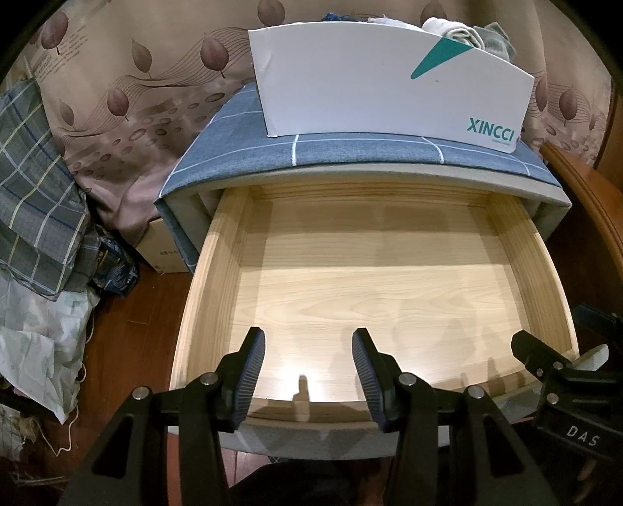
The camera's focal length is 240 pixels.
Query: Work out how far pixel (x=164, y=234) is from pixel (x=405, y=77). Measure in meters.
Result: 0.623m
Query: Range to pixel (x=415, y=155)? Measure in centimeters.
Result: 17.5cm
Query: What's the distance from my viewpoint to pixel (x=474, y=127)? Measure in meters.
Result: 0.178m
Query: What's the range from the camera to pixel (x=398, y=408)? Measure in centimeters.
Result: 6.6cm
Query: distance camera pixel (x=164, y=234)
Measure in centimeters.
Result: 55.2cm
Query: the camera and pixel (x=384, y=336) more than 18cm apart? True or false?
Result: true
